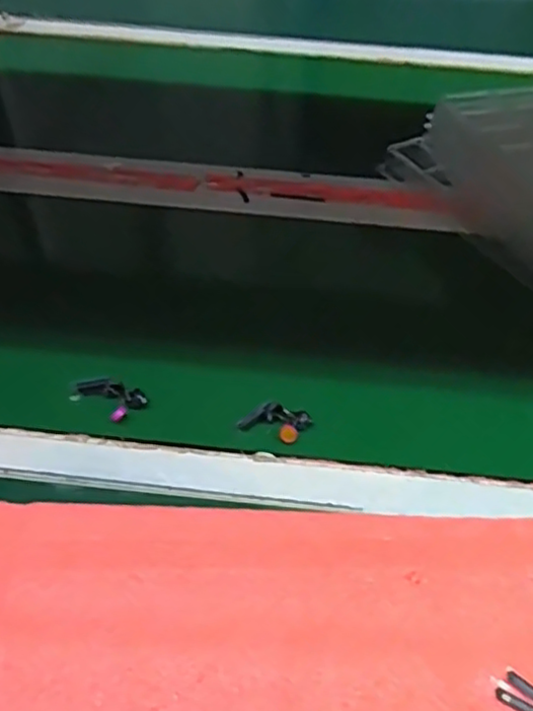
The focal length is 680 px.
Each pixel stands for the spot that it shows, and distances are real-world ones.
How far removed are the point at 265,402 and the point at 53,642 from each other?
226 mm

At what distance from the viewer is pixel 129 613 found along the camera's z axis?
1.333 feet

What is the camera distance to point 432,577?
1.363 feet

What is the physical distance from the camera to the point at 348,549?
42.8 cm

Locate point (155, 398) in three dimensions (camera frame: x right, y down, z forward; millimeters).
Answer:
(-87, 35, 536)

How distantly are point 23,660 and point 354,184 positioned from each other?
0.57 metres

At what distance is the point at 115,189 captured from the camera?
79.0cm

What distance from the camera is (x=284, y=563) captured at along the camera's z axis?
16.57 inches

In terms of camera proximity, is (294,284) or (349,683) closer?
(349,683)

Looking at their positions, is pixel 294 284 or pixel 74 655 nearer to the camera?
pixel 74 655

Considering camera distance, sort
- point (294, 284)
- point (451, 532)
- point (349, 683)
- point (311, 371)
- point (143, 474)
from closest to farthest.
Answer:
point (349, 683) < point (451, 532) < point (143, 474) < point (311, 371) < point (294, 284)

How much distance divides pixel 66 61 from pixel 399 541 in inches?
36.78

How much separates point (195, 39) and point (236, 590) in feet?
2.77

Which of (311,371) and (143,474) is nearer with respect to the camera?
(143,474)

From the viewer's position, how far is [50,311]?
2027 mm

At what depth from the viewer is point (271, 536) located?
43.8 cm

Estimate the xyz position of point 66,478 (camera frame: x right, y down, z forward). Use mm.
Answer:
(-144, 89, 488)

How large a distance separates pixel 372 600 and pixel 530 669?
0.316 feet

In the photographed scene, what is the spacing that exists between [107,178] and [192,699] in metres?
0.58

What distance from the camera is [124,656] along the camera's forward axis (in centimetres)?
38.5

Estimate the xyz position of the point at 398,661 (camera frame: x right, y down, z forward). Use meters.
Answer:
(0.077, 0.178, 0.379)

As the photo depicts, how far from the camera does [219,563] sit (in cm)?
42.7

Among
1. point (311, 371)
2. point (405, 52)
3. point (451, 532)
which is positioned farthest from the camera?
point (405, 52)
